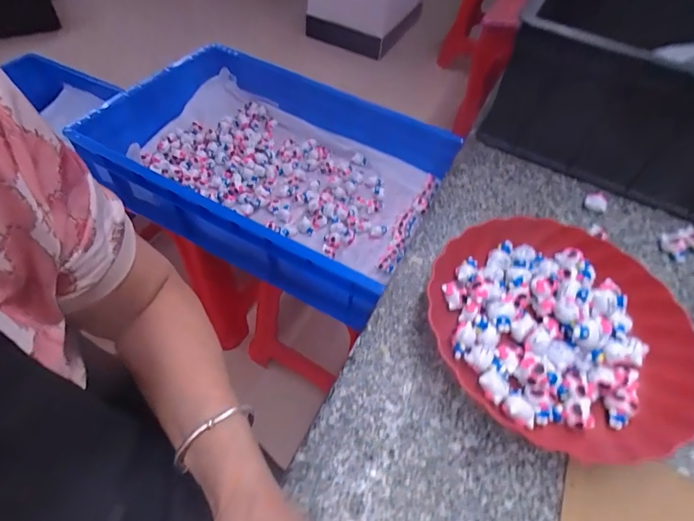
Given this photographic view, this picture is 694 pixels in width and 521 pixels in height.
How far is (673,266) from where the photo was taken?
483mm

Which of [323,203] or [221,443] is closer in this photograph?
[221,443]

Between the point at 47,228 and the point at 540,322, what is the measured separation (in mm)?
400

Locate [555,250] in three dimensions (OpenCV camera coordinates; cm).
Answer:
(23.3, -1.1, 45.9)

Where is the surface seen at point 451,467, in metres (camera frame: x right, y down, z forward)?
(0.086, 0.170, 0.338)

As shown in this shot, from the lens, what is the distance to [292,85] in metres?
0.921

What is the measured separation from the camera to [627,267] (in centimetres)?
42.6

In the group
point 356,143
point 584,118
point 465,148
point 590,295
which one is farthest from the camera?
point 356,143

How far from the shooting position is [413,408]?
0.363 meters

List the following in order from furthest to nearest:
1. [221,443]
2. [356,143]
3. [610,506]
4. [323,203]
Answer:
[356,143] → [323,203] → [610,506] → [221,443]

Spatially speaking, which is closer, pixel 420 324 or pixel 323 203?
pixel 420 324

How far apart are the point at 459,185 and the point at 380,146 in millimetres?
385

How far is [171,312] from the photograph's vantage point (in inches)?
13.27

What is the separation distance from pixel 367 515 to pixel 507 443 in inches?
5.25

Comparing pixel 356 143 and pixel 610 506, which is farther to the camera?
pixel 356 143

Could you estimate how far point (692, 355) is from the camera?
1.202 feet

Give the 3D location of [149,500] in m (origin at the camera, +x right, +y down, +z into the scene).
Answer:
(-0.166, 0.203, 0.347)

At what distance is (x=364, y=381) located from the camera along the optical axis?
0.376m

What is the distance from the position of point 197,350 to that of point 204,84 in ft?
2.832

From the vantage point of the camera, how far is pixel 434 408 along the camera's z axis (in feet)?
1.195

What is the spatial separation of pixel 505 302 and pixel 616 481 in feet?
0.554

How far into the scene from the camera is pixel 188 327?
0.331m

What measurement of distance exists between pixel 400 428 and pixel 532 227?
0.258m
